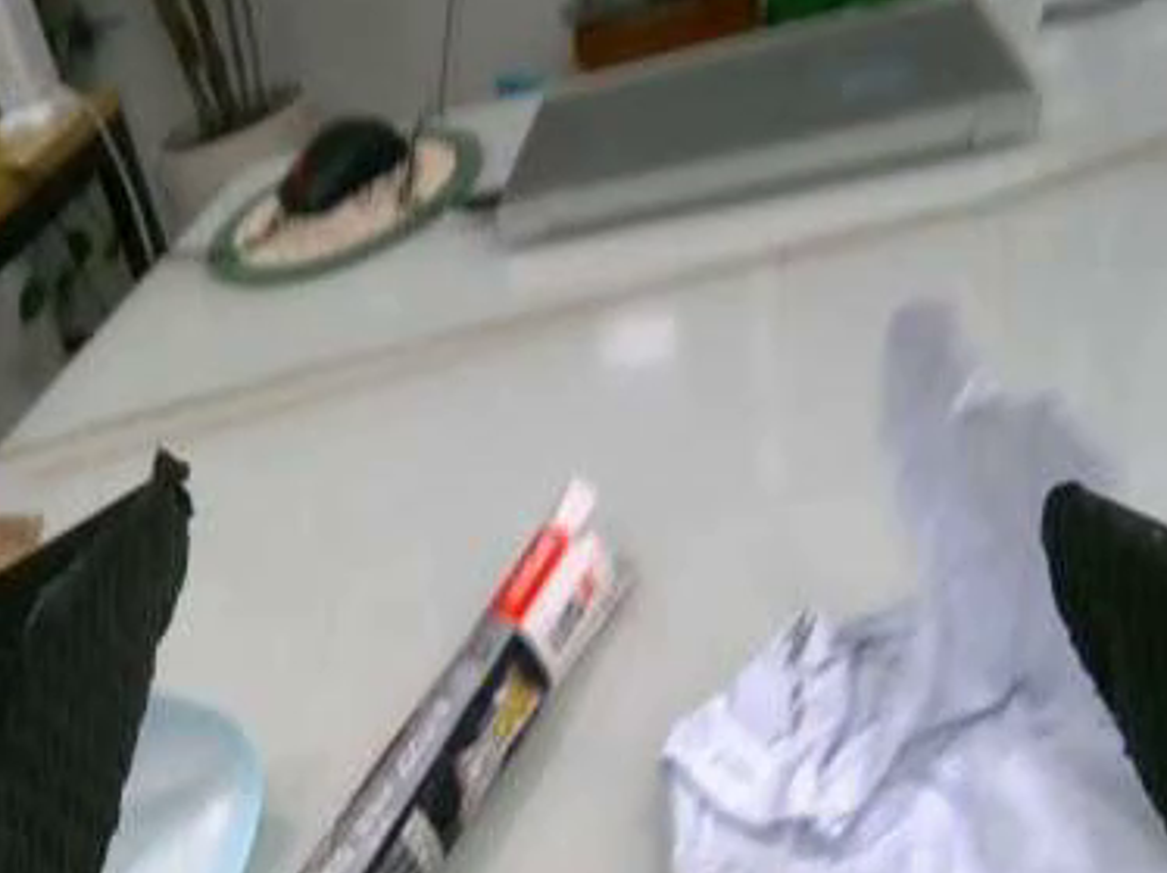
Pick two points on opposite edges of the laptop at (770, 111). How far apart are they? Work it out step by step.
True size ≈ 30.6 cm
Opposite edges: (515, 164), (1019, 60)
Size in the image = √((1019 − 515)² + (164 − 60)²) = 515 px
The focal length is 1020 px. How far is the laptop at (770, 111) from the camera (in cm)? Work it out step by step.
Depth = focal length × true size ÷ size in the image = 1020 × 30.6 ÷ 515 = 60.6 cm
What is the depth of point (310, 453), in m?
0.512
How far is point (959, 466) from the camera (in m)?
0.253
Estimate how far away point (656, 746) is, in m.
0.318
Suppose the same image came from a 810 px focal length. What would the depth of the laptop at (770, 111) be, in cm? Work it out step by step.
Depth = focal length × true size ÷ size in the image = 810 × 30.6 ÷ 515 = 48.1 cm
